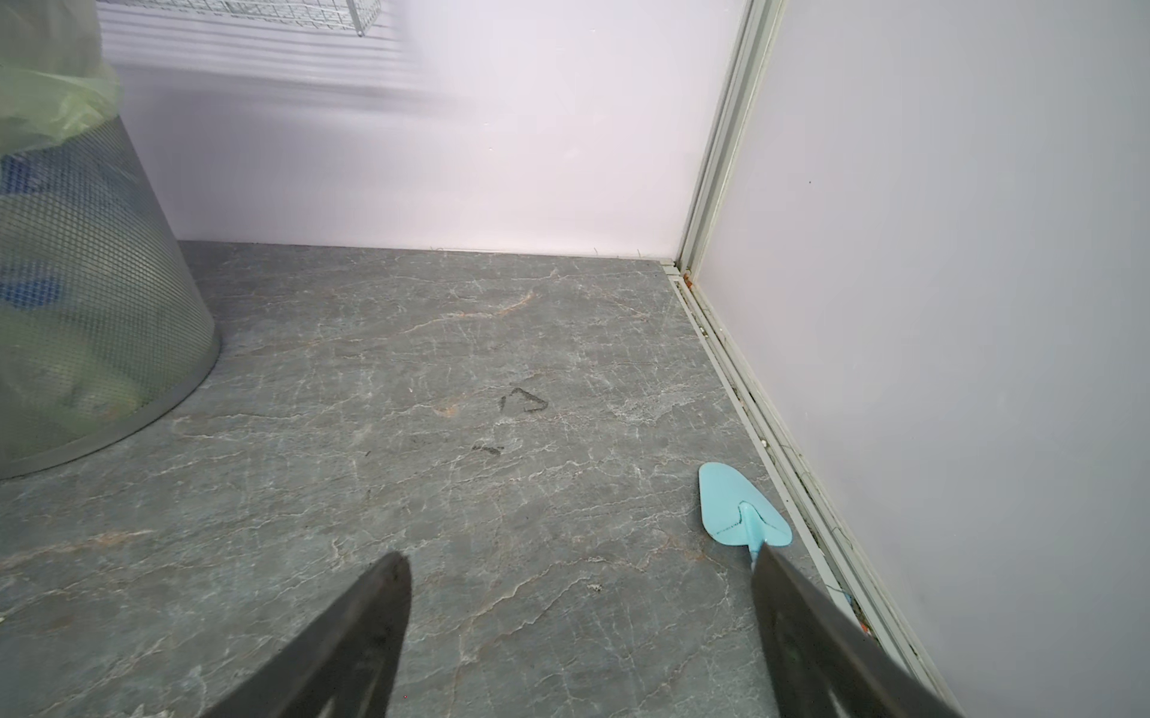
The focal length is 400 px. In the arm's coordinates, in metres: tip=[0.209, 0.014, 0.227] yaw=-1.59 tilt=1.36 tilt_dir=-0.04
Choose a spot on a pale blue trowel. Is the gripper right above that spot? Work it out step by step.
Pale blue trowel: at (740, 517)
Going straight down, the gripper lands: below the image
Gap right in the image: about 0.149 m
Gap up in the image: about 0.128 m
Image right, in the arm's axes = (cos(yaw), sin(yaw)) = (cos(-1.59), sin(-1.59)) = (-0.019, -1.000)
Image up, in the arm's axes = (-sin(yaw), cos(yaw)) = (1.000, -0.019)
Move = gap right * image right + gap up * image up = 0.149 * (-0.019, -1.000) + 0.128 * (1.000, -0.019) = (0.125, -0.151) m
Goal = tip + move = (0.209, 0.014) + (0.125, -0.151) = (0.334, -0.137) m
Distance to move = sqrt(0.125^2 + (-0.151)^2) = 0.196 m
Lined up (within 0.02 m)? 0.196 >= 0.02, so no
